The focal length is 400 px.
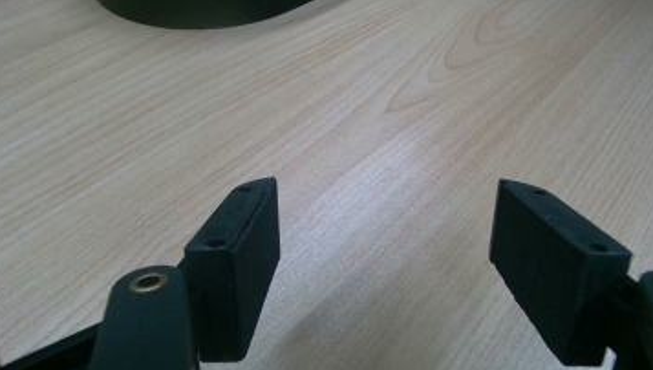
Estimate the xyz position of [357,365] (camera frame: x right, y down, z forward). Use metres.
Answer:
(0.009, 0.052, 0.113)

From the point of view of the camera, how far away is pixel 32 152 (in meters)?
0.16

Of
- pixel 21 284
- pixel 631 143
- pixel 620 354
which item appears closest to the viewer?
pixel 620 354

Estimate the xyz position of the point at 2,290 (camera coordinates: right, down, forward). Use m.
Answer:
(-0.100, 0.033, 0.128)

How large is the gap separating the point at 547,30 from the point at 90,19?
254 mm

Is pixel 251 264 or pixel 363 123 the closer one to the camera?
pixel 251 264

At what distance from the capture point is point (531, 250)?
0.08m

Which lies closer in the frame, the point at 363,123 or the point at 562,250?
the point at 562,250

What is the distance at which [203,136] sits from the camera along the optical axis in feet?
0.55

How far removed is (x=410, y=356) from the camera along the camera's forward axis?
115mm

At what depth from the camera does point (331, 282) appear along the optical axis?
0.423ft

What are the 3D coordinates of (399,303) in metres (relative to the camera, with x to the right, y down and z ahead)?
(0.023, 0.037, 0.124)

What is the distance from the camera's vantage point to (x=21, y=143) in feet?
0.54

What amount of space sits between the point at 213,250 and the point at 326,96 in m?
0.13

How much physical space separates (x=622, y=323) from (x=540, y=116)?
0.441 feet

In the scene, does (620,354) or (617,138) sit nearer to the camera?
(620,354)

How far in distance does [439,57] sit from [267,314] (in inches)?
5.98

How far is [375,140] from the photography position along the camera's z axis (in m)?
0.17

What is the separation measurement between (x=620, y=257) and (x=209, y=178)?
0.431 ft

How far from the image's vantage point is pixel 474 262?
132mm

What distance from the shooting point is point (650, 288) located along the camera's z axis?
60 mm

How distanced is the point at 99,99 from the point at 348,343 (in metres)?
0.15

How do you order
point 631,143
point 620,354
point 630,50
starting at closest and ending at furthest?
point 620,354
point 631,143
point 630,50
